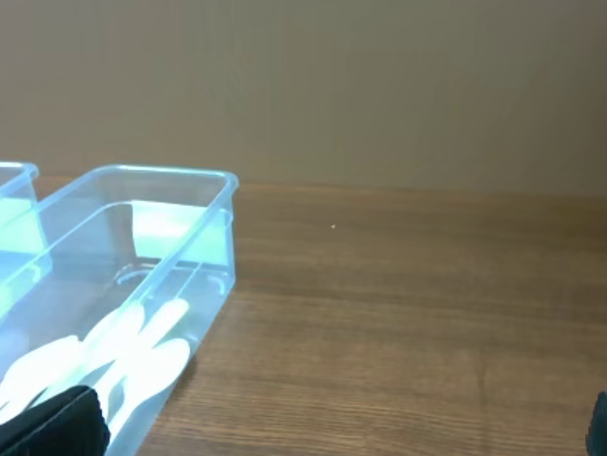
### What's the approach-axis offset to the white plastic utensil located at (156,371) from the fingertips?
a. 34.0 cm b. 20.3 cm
b

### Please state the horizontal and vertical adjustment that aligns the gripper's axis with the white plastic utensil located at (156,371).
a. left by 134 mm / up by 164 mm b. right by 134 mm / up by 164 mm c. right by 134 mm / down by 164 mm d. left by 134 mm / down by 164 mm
d

